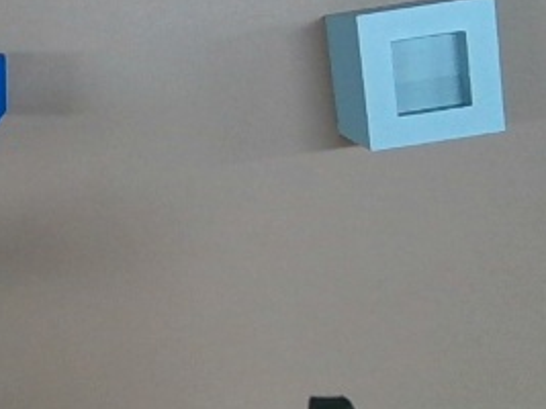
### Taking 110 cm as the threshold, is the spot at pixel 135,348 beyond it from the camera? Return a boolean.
False

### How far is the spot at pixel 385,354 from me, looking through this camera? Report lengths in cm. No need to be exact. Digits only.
67

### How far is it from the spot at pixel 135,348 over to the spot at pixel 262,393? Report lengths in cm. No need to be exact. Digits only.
11

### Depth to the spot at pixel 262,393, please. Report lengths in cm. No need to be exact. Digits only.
65

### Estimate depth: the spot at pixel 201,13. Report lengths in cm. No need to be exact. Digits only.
57

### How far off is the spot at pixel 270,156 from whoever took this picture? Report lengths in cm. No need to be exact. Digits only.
61

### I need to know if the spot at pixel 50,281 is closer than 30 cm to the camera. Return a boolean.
False

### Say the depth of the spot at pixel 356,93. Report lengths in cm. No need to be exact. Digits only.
55

